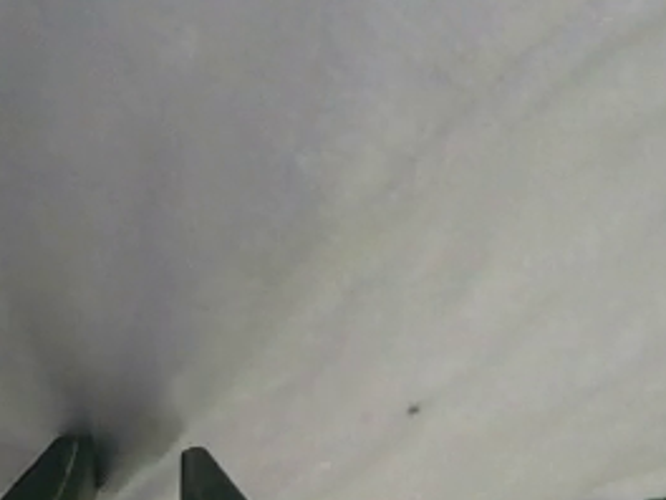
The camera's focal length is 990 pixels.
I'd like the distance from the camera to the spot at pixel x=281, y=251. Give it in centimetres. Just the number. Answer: 13.3
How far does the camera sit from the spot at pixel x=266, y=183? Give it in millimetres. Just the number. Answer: 124
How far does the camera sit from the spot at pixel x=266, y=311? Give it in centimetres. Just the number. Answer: 14.1
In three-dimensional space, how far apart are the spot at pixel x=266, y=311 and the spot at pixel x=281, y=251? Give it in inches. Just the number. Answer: 0.5
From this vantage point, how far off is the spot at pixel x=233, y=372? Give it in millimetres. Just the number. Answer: 148
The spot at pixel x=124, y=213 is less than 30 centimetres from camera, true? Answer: Yes.
